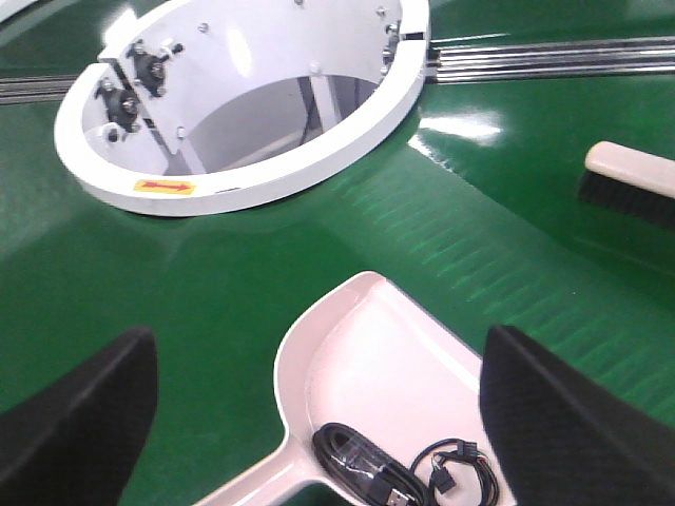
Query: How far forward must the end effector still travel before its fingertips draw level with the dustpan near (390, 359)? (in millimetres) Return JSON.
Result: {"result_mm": 278}
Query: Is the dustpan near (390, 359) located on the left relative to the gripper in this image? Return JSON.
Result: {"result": false}
